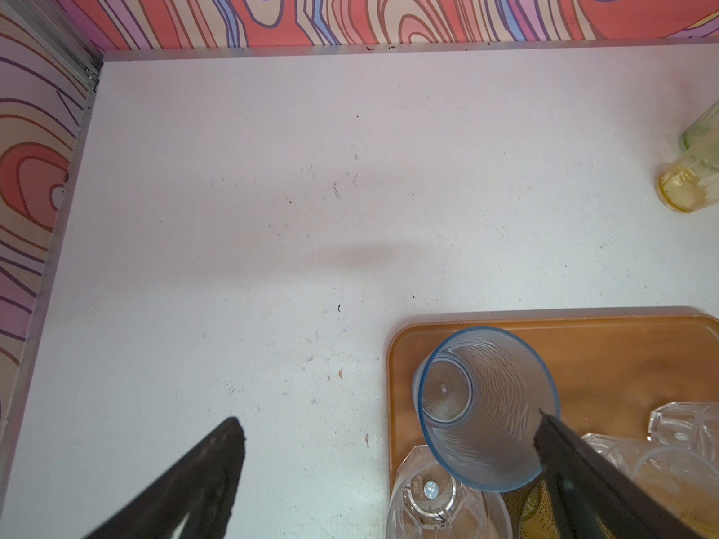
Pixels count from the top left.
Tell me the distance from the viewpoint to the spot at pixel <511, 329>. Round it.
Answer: Around 12 inches
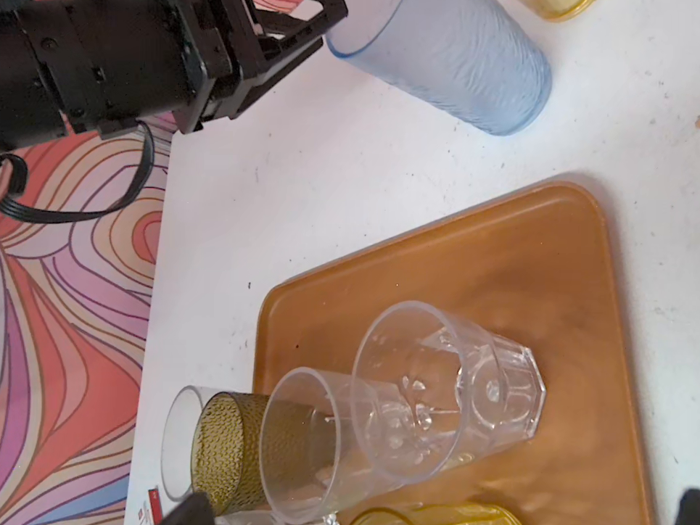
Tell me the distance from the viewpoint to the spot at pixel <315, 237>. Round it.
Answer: Around 20 inches
